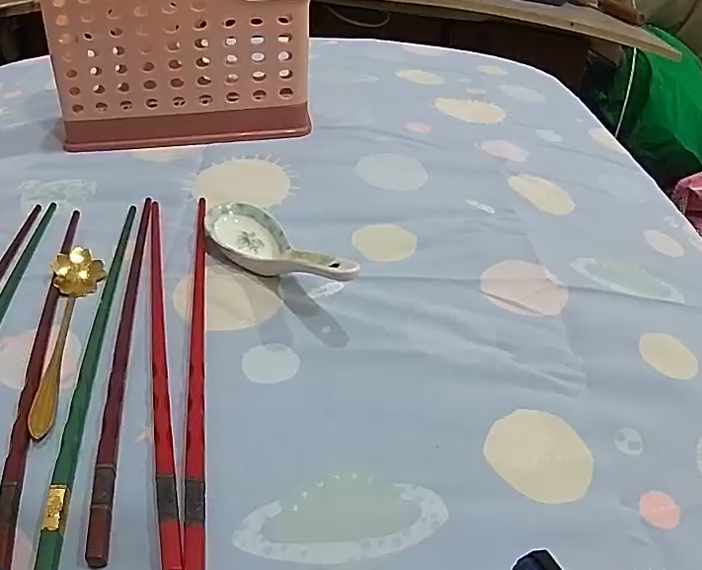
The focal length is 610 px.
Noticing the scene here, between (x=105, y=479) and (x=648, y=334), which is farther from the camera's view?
(x=648, y=334)

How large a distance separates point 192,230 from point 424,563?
225mm

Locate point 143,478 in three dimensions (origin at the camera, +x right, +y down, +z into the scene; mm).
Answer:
(-76, 71, 209)

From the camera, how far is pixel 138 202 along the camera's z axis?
0.362 m

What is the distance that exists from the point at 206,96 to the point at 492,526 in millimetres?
343

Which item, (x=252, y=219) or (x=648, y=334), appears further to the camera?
(x=252, y=219)

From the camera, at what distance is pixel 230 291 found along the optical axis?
0.298 meters

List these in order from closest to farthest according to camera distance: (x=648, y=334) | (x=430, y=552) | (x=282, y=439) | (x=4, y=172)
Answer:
1. (x=430, y=552)
2. (x=282, y=439)
3. (x=648, y=334)
4. (x=4, y=172)

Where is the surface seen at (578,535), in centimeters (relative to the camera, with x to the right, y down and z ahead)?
(8.8, 8.9, 20.4)

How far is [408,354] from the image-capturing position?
10.70 inches

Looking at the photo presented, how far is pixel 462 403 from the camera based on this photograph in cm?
25.2

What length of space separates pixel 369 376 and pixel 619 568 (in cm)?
13.0

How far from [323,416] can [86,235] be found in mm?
188

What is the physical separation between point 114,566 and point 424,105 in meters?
0.444

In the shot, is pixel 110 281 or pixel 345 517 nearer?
pixel 345 517

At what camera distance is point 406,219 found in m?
0.360

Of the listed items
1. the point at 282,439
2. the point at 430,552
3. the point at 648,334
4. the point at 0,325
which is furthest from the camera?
the point at 648,334

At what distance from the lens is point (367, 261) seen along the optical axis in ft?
1.066

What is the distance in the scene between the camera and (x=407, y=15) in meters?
0.943

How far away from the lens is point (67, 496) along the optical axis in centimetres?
19.5

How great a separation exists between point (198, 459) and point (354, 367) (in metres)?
0.081

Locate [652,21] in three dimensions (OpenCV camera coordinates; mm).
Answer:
(767, -688, 1310)

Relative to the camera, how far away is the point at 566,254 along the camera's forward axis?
0.350m
